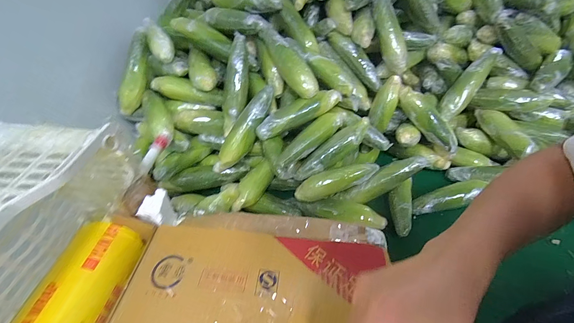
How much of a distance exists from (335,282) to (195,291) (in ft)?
0.561

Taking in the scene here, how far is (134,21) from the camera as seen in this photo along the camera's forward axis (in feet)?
6.117

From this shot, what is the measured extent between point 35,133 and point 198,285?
269 millimetres

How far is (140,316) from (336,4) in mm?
822

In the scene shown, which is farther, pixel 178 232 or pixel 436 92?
pixel 436 92

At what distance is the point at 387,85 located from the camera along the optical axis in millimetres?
784

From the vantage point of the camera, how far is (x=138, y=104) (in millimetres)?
801

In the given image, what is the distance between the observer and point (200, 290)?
1.102ft

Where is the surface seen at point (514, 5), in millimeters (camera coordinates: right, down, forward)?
(688, -473, 834)

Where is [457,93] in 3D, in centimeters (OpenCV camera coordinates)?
(48.5, -19.3, 78.5)

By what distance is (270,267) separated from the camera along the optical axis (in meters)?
0.352

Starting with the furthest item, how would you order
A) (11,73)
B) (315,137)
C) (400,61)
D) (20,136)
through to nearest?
1. (11,73)
2. (400,61)
3. (315,137)
4. (20,136)

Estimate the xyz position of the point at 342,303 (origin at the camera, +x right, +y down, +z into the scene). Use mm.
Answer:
(64, 164, 319)

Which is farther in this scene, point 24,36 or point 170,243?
point 24,36

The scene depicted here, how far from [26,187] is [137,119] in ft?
2.021

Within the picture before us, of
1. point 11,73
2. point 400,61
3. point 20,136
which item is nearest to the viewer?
point 20,136

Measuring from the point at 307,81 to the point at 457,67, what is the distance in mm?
483

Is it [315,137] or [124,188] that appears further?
[315,137]

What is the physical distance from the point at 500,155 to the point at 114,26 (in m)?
2.233

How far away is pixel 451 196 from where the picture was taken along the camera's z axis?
71.0cm

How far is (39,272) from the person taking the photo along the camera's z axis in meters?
0.389

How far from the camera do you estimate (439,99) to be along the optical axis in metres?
0.832

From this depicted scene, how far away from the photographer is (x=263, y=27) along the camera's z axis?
763 millimetres
